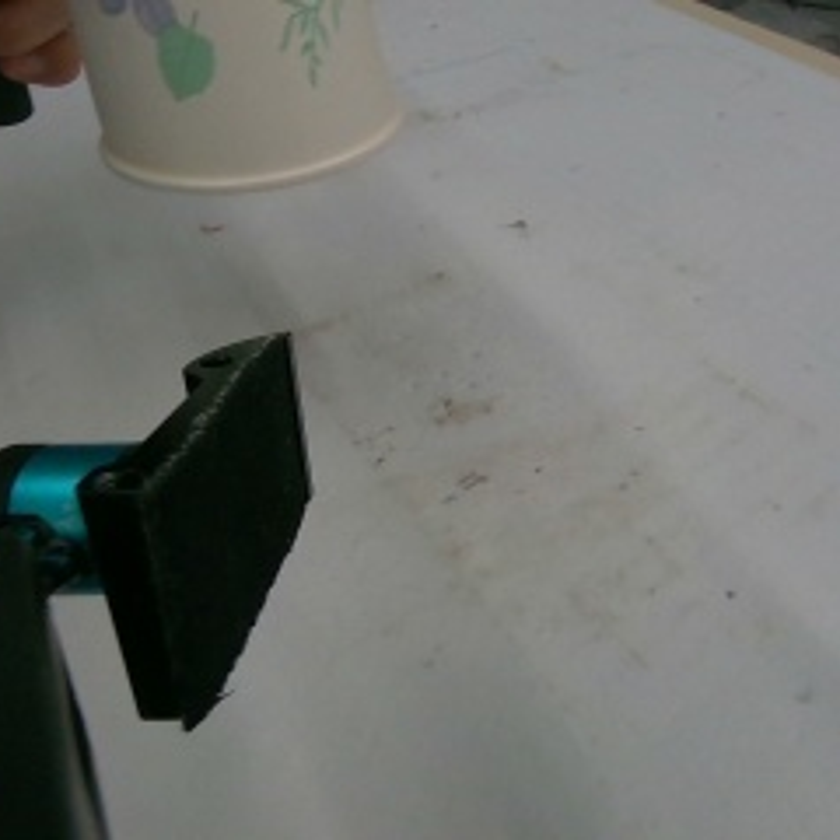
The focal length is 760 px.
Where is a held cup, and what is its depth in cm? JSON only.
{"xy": [232, 89], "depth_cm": 15.3}
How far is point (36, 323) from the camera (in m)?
0.290
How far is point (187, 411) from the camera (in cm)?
8.6
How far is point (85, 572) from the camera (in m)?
0.077
